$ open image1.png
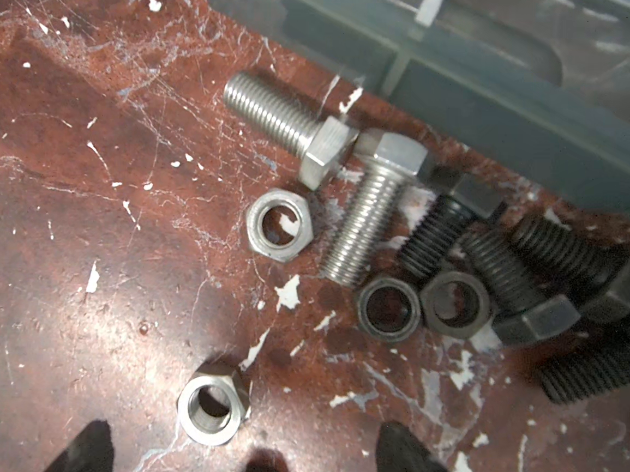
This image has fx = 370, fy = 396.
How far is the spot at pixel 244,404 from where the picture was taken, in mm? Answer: In this image, the depth of the spot at pixel 244,404 is roughly 134 millimetres.
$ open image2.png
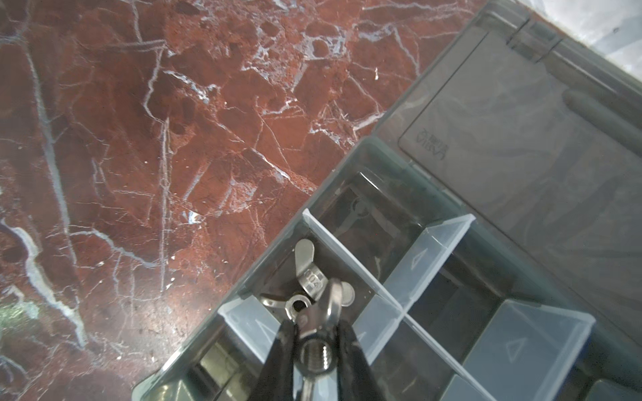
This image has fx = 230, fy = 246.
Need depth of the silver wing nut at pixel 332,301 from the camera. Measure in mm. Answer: The silver wing nut at pixel 332,301 sits 83 millimetres from the camera.
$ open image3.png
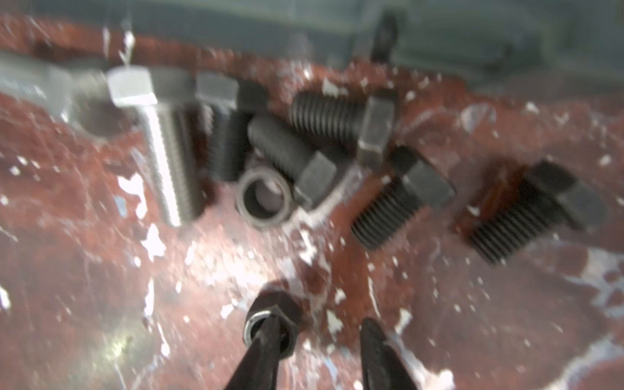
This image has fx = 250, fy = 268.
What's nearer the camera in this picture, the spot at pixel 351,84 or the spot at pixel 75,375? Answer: Between the spot at pixel 351,84 and the spot at pixel 75,375, the one closer to the camera is the spot at pixel 351,84.
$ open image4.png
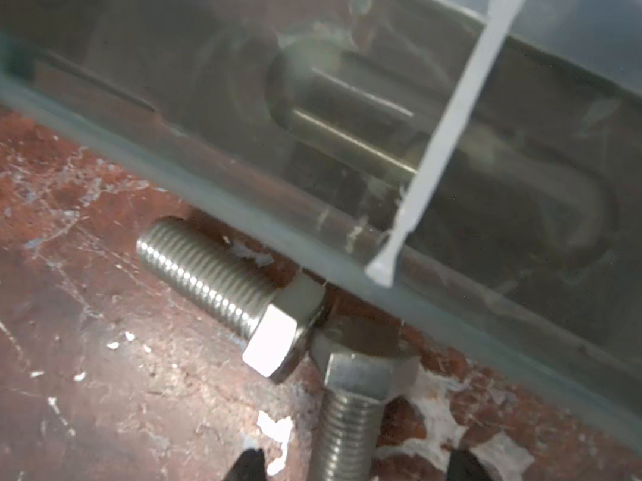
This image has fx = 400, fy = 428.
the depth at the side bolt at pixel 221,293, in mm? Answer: The side bolt at pixel 221,293 sits 102 millimetres from the camera.
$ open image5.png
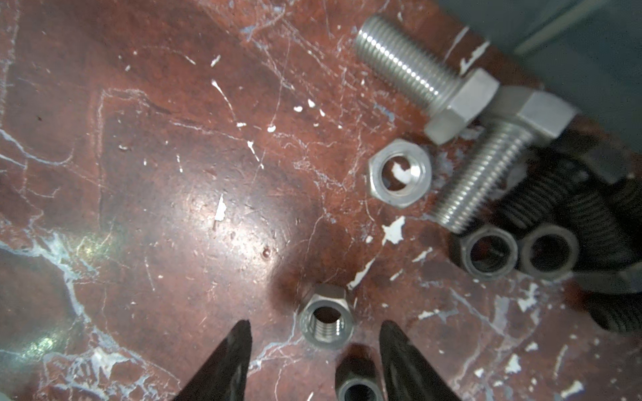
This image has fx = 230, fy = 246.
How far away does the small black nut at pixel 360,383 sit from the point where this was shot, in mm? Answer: The small black nut at pixel 360,383 has a depth from the camera of 103 millimetres.
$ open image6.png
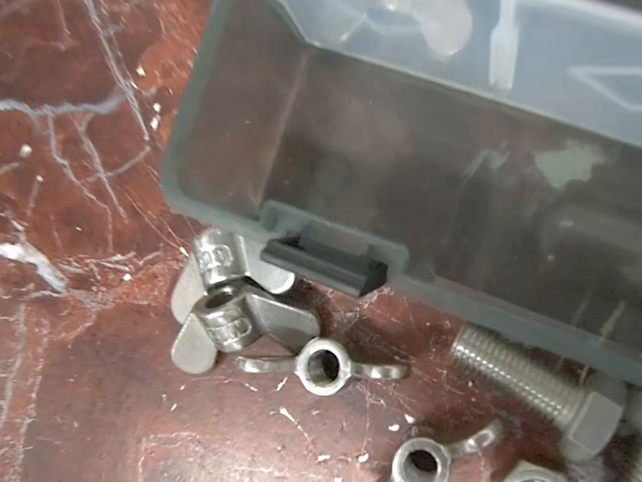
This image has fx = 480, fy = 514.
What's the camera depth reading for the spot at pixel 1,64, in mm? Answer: Looking through the camera, the spot at pixel 1,64 is about 234 millimetres away.
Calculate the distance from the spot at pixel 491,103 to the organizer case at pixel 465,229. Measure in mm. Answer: Measured point to point, the spot at pixel 491,103 and the organizer case at pixel 465,229 are 40 millimetres apart.
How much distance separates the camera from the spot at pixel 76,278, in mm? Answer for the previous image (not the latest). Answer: The range from the camera to the spot at pixel 76,278 is 126 millimetres.
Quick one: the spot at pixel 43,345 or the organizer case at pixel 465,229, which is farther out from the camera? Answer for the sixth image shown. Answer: Measured from the camera, the farther of the organizer case at pixel 465,229 and the spot at pixel 43,345 is the spot at pixel 43,345.
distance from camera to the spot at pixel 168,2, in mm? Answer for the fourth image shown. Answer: The camera depth at the spot at pixel 168,2 is 118 millimetres.
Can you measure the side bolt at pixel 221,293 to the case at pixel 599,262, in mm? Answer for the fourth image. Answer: The side bolt at pixel 221,293 and the case at pixel 599,262 are 96 millimetres apart.
